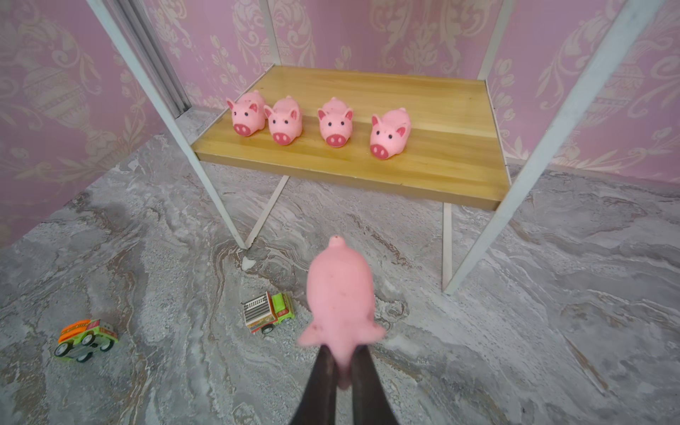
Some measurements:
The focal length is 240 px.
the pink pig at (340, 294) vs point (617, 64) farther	point (617, 64)
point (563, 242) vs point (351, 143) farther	point (563, 242)
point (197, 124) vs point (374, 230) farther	point (197, 124)
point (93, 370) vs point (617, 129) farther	point (617, 129)
